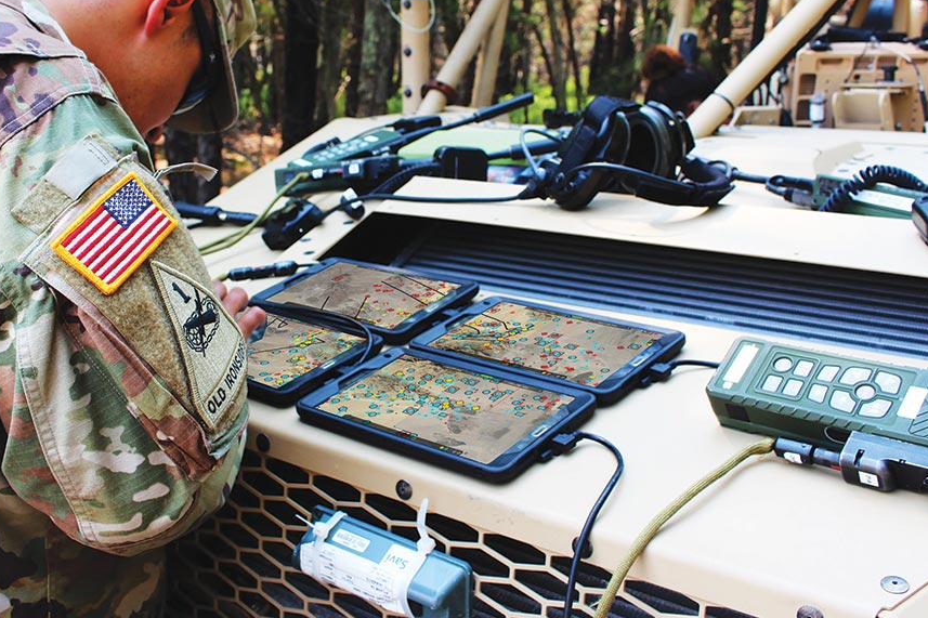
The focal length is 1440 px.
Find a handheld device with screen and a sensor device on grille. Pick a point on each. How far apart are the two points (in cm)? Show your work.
Handheld device with screen: pixel (448, 411), depth: about 111.6 cm
Sensor device on grille: pixel (387, 568), depth: about 101.7 cm
Difference in the image plane: about 10.9 cm
Depth difference = 111.6 - 101.7 = 9.9 cm
Distance = sqrt(difference in the image plane^2 + depth difference^2) = sqrt(10.9^2 + 9.9^2) = 14.7 cm
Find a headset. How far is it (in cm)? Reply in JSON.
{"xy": [630, 159], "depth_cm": 151.8}
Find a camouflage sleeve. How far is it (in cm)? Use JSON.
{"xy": [97, 334], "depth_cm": 96.7}
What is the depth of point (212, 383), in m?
1.021
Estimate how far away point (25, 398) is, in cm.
96.1
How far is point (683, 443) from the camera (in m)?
1.069
